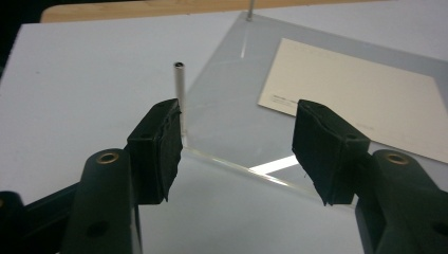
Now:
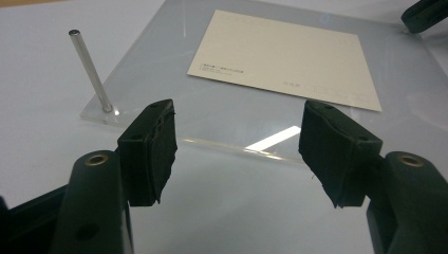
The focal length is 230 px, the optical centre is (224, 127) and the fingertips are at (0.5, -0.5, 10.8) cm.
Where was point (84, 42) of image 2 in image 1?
[184, 76]
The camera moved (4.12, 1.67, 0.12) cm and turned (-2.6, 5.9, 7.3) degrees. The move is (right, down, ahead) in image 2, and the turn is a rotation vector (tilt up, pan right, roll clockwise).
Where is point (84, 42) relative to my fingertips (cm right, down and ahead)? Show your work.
Match in image 1: (184, 76)
Lens distortion: small
Corrected for the turn = (184, 76) rotated by (2.6, -5.9, -7.3) degrees = (151, 71)
Parallax in x = 151 − 84 = 67 px
Pixels from centre = 151 − 224 = -73 px
Depth = (focal length × move right − pixels from centre × move ahead) / parallax = (230 × 4.12 − (-73) × 0.12) / 67 = (947.6 − (-8.76)) / 67 = 956.36 / 67 = 14.3 cm
Right of the camera = (x − centre x) × depth / focal length = (84 − 224) × 14.3 / 230 = -8.7 cm
Down from the camera = (y − centre y) × depth / focal length = (42 − 127) × 14.3 / 230 = -5.3 cm
From the fingertips = (right, down, depth) − fingertips = (-8.7, -5.3, 14.3) − (0.5, -0.5, 10.8) = (-9.2, -4.8, 3.5) cm
Between the fingers? no
